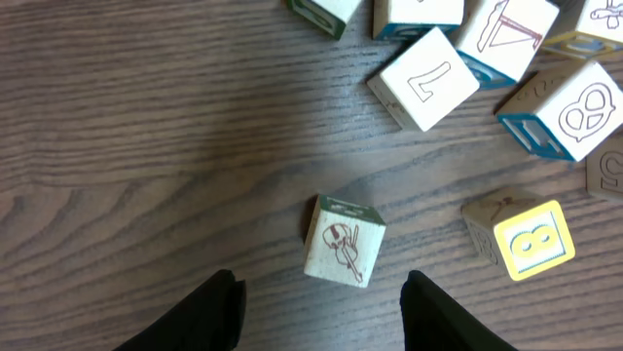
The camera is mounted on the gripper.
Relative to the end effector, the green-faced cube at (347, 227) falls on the right.
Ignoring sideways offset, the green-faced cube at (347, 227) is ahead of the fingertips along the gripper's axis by 4.2 centimeters.
